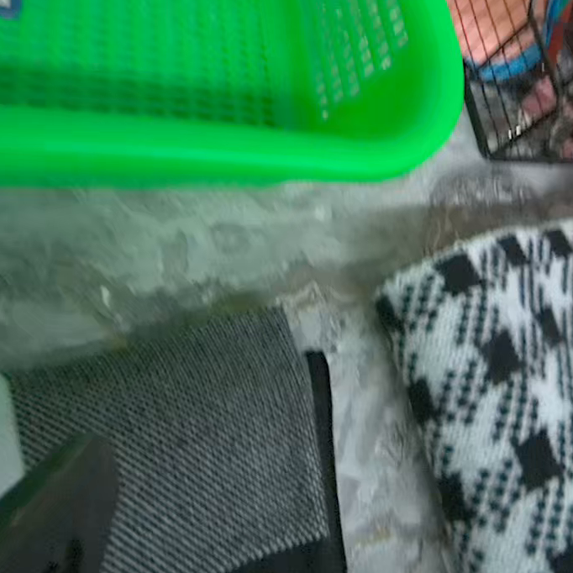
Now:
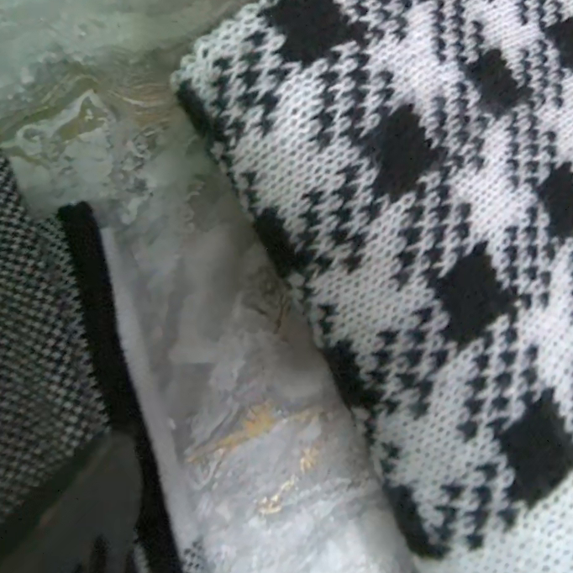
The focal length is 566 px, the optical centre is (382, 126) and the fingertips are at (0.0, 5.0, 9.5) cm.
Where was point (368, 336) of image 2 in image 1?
[472, 472]
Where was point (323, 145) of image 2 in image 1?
[459, 345]
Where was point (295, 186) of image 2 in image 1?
[440, 366]
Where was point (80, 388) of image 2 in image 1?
[314, 462]
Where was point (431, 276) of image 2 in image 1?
[513, 441]
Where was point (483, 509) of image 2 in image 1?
out of view
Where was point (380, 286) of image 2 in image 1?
[483, 440]
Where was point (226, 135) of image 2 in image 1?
[404, 329]
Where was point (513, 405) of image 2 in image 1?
[559, 540]
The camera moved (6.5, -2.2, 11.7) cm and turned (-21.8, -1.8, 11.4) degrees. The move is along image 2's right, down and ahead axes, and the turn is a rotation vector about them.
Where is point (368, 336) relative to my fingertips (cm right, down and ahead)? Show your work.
Same point in image 1: (472, 472)
Lens distortion: small
Corrected for the turn = (472, 472) rotated by (21.8, 1.8, -11.4) degrees = (516, 202)
Disparity in x = 516 - 368 = 148 px
Pixels from centre = 516 - 382 = 134 px
Depth = (focal length · move right - pixels from centre · move ahead) / disparity = (566 · 6.5 - 134 · 11.7) / 148 = (3679 - 1567.8) / 148 = 2111.2 / 148 = 14.3 cm
Right of the camera ≈ -0.3 cm
Down from the camera ≈ 5.0 cm
Offset = (right, down, depth) - fingertips = (-0.3, 5.0, 14.3) - (0.0, 5.0, 9.5) = (-0.3, 0.0, 4.8) cm
Is that point where the fingertips would close? no
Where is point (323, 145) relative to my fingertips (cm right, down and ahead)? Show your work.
Same point in image 1: (459, 345)
Lens distortion: small
Corrected for the turn = (459, 345) rotated by (21.8, 1.8, -11.4) degrees = (491, 102)
Disparity in x = 491 - 323 = 168 px
Pixels from centre = 491 - 382 = 109 px
Depth = (focal length · move right - pixels from centre · move ahead) / disparity = (566 · 6.5 - 109 · 11.7) / 168 = (3679 - 1275.3) / 168 = 2403.7 / 168 = 14.3 cm
Right of the camera = (x - centre x) · depth / focal length = (323 - 382) · 14.3 / 566 = -1.5 cm
Down from the camera = (y - centre y) · depth / focal length = (145 - 126) · 14.3 / 566 = 0.5 cm
Offset = (right, down, depth) - fingertips = (-1.5, 0.5, 14.3) - (0.0, 5.0, 9.5) = (-1.5, -4.5, 4.8) cm
Is that point where the fingertips would close? no
